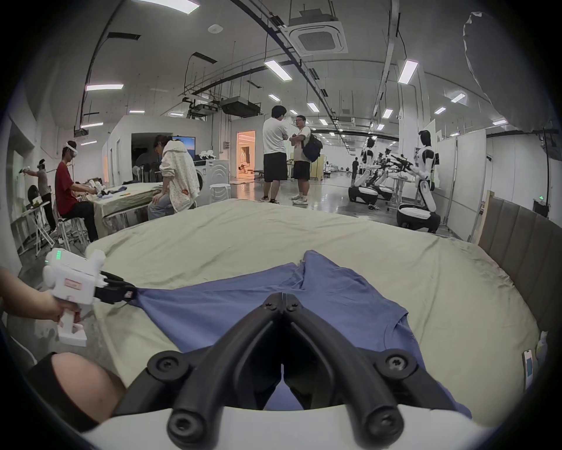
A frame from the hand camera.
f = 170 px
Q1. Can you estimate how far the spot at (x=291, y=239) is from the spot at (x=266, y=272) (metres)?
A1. Looks like 0.236 metres.

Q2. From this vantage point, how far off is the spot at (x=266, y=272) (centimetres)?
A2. Close to 44.4 centimetres.

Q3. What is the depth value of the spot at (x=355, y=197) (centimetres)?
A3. That's 363.6 centimetres.

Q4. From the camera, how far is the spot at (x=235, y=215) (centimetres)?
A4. 93.3 centimetres from the camera.

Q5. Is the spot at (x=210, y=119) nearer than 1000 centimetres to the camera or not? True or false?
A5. true

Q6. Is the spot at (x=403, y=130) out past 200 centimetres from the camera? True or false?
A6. true

